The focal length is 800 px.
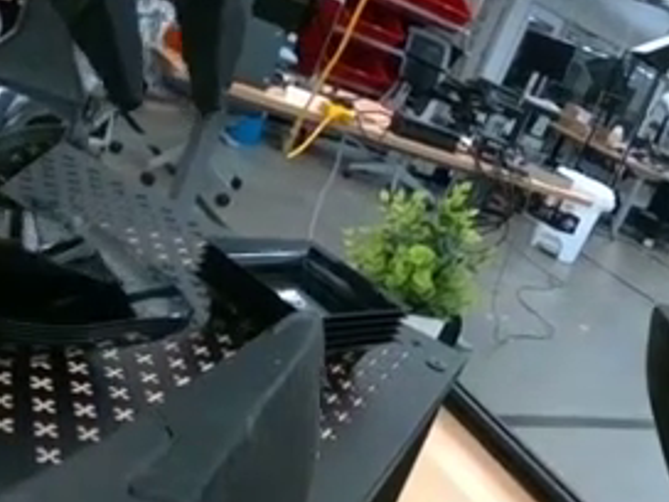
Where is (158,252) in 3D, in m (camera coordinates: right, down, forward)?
(-0.077, 0.000, 0.361)

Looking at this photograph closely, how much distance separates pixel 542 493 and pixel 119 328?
439 millimetres

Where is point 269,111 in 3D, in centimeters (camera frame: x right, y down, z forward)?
(-18.4, -40.5, 230.5)

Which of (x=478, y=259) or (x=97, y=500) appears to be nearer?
(x=97, y=500)

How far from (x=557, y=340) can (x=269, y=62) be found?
2118mm

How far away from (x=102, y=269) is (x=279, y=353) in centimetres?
20.1

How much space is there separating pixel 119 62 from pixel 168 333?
9.6 cm

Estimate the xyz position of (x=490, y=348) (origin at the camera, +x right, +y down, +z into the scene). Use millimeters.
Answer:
(656, 403, 3289)

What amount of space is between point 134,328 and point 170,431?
20.6 cm

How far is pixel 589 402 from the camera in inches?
124.01

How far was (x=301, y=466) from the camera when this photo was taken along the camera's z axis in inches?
3.68

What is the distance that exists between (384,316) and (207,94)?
0.11 meters

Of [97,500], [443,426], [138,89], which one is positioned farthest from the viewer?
[443,426]

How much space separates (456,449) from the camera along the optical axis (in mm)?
631

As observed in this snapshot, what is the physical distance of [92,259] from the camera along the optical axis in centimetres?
27.8

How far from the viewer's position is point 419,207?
0.68 m

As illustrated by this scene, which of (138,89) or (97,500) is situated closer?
(97,500)

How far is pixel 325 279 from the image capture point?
0.34 m

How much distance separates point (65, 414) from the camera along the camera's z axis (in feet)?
0.76

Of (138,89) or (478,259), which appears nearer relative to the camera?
(138,89)

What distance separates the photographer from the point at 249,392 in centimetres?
8.0

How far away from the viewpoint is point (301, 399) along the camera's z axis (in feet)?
0.30

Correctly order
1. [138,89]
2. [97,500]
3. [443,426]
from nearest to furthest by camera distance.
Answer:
[97,500], [138,89], [443,426]
